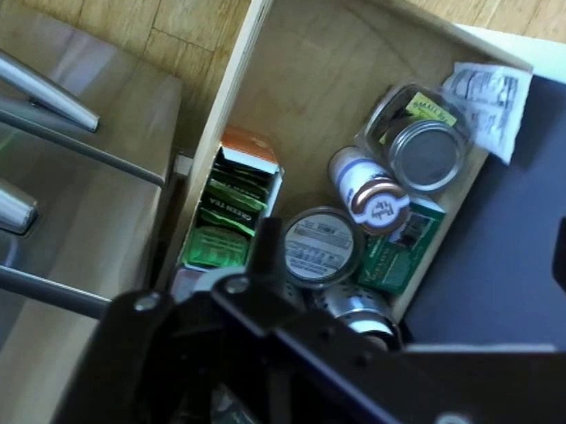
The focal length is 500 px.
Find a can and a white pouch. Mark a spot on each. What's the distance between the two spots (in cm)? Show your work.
Can: at (368, 192), depth: about 56.6 cm
White pouch: at (494, 104), depth: about 61.1 cm
Offset across the image: about 19.0 cm
Depth offset = 61.1 - 56.6 = 4.5 cm
Total distance = sqrt(offset across the image^2 + depth offset^2) = sqrt(19.0^2 + 4.5^2) = 19.5 cm
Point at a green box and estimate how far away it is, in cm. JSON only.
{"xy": [398, 254], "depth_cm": 66.7}
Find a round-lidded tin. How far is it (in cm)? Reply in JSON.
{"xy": [321, 246], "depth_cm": 65.9}
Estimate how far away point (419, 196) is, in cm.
65.9
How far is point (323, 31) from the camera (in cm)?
60.9
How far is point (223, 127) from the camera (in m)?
0.554
